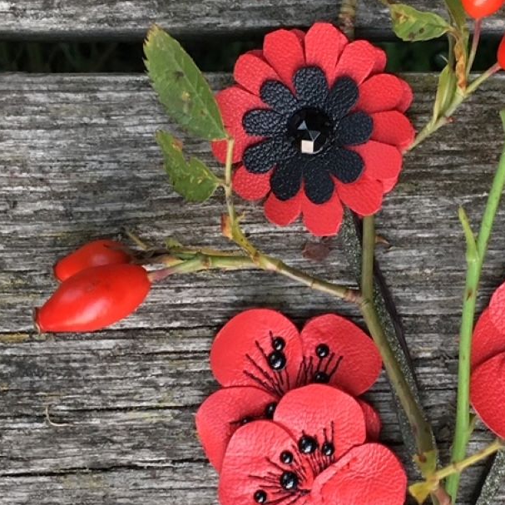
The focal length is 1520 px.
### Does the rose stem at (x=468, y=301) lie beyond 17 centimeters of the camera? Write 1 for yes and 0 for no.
1

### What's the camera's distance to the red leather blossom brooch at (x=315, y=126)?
approx. 31.1 centimeters

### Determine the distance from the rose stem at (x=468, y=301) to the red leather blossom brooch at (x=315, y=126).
approx. 4.8 centimeters

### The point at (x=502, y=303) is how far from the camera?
approx. 32.6 centimeters

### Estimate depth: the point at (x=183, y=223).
approx. 33.2 centimeters

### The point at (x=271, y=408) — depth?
approx. 32.7 centimeters

